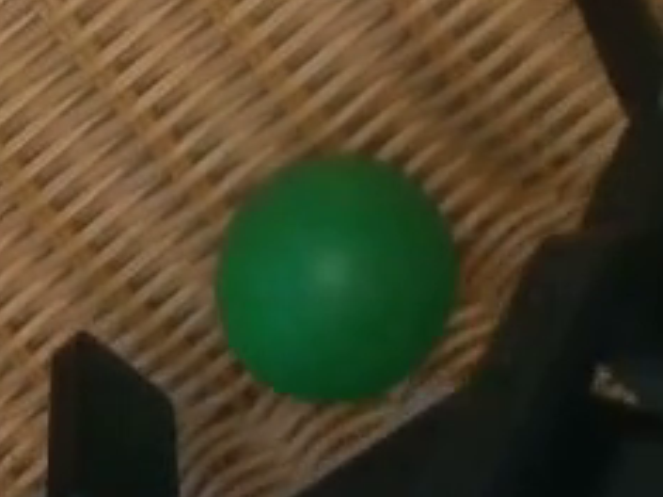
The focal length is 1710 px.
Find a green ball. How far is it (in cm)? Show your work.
Location: (337, 286)
Opposite edges: (337, 156), (337, 399)
Span in the image = 399 - 156 = 243 px
True span ~ 4.5 cm
Distance from the camera = focal length * true span / span in the image = 1710 * 4.5 / 243 = 31.7 cm
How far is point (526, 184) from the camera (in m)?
0.324
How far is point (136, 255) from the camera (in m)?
0.334
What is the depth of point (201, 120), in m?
0.320
